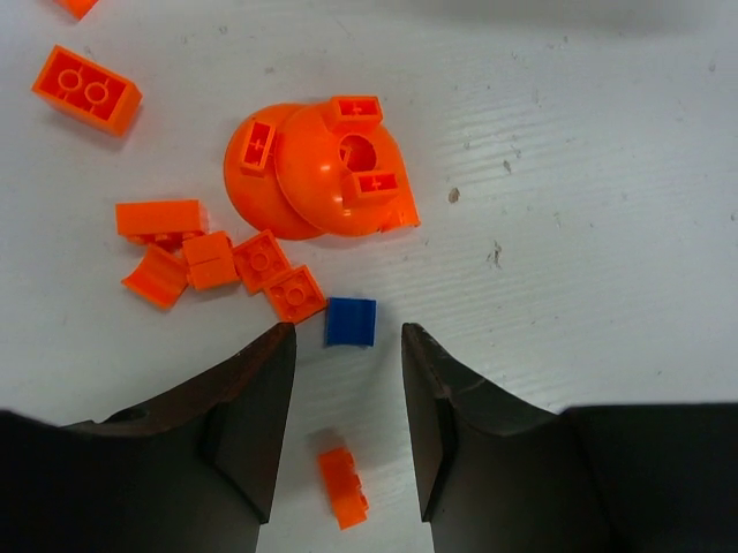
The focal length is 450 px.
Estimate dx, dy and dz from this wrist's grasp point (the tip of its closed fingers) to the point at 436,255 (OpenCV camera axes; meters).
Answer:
(0.029, -0.026, 0.015)

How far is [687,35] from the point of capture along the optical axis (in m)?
0.187

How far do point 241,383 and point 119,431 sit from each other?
0.107 feet

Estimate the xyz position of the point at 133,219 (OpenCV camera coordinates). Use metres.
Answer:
(-0.071, -0.019, 0.133)

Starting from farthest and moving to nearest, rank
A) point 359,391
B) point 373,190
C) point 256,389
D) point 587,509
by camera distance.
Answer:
1. point 359,391
2. point 373,190
3. point 256,389
4. point 587,509

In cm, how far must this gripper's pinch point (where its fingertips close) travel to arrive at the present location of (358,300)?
1.2

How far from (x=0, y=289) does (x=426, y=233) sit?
139 millimetres

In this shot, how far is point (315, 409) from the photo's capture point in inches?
6.11

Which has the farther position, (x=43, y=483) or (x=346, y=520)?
(x=346, y=520)

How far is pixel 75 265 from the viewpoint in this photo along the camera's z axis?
5.62 inches

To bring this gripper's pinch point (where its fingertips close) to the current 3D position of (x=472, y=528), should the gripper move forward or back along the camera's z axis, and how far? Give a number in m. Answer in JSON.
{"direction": "back", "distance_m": 0.082}

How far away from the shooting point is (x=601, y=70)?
179mm

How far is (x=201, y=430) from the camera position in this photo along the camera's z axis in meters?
0.067

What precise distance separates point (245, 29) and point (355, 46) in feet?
0.127

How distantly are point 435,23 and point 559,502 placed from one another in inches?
6.80

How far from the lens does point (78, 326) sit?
0.142 meters

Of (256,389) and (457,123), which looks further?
(457,123)

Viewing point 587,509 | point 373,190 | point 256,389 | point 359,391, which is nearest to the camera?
point 587,509

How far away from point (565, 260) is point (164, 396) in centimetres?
14.8

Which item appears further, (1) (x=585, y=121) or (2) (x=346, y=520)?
(1) (x=585, y=121)

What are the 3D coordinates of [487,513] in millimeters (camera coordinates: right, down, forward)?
(15, 31, 60)

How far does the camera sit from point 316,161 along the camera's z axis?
5.39 inches

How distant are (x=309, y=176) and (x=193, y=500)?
0.097 m

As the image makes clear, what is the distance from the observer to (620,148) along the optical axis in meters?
0.180

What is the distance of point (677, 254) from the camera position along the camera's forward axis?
0.602ft

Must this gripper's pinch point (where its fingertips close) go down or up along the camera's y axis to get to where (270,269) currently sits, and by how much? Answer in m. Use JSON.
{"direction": "up", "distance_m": 0.021}

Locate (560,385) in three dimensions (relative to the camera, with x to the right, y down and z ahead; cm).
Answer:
(7.3, 3.9, 17.2)
